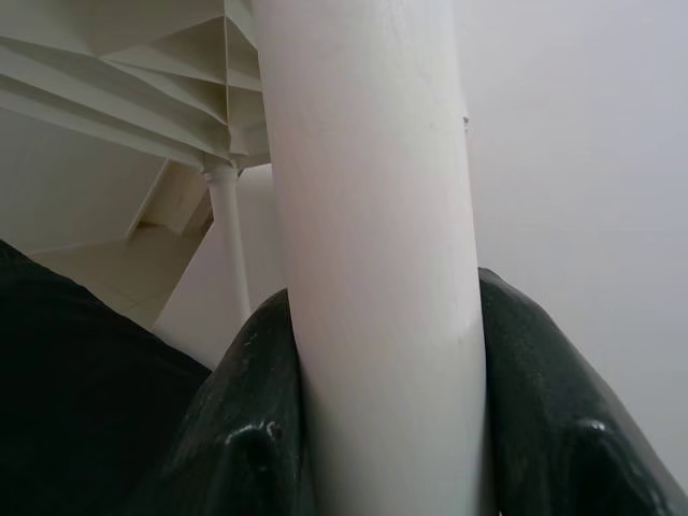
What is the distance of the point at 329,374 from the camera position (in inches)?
2.62

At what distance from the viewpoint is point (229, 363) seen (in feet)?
0.222

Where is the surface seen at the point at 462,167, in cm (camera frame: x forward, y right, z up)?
(7.0, 1.9, 1.4)

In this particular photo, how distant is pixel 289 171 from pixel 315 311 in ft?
0.072

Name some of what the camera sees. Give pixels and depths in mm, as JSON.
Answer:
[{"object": "thick white table leg", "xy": [370, 216], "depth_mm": 63}]

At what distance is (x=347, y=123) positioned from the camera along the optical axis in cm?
6.2

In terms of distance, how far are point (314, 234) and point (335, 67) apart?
0.024 m

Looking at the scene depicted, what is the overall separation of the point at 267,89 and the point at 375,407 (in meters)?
0.053

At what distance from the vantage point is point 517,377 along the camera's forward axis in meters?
0.061

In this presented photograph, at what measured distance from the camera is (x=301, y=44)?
0.208ft

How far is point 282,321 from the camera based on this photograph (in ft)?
0.245

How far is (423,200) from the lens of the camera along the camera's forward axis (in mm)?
64

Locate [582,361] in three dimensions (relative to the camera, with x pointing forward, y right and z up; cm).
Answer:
(6.3, 3.4, -1.6)

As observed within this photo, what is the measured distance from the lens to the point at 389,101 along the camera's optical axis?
62mm

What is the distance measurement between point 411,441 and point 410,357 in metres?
0.012
